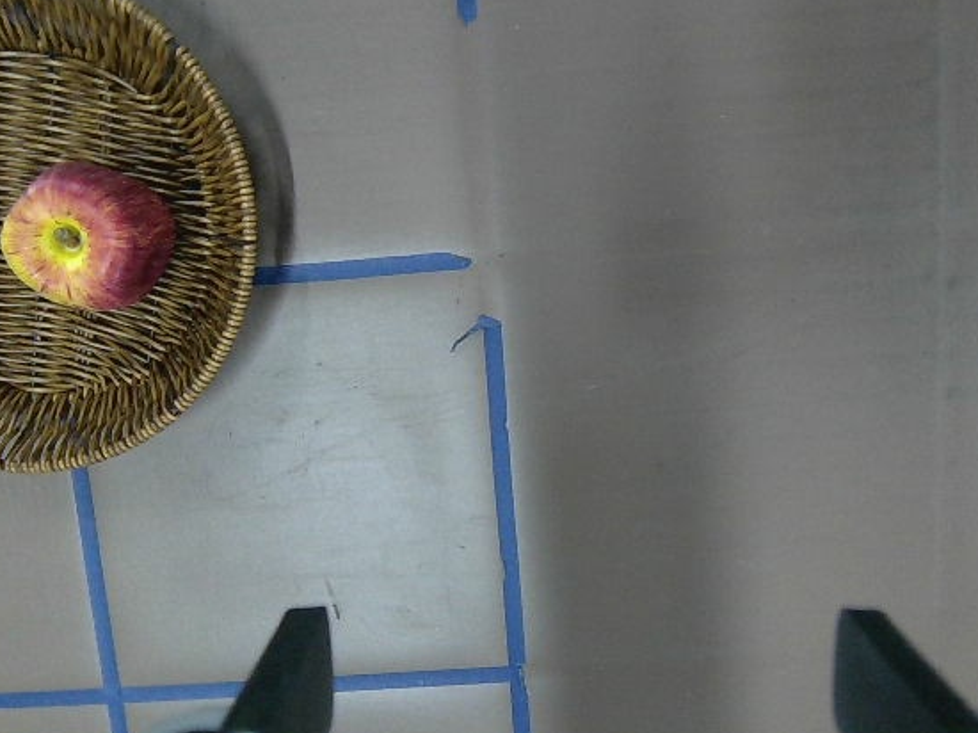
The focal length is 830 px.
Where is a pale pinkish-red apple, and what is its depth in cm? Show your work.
Location: (89, 233)
Edge pixels: (57, 301), (120, 173)
Apparent size = sqrt((120 - 57)^2 + (301 - 173)^2) = 143 px
Real size ≈ 6.6 cm
Distance = focal length * real size / apparent size = 830 * 6.6 / 143 = 38.3 cm
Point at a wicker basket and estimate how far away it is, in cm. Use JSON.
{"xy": [31, 388], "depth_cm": 45.3}
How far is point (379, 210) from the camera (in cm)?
43.8
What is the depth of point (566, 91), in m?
0.424
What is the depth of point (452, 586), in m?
0.473
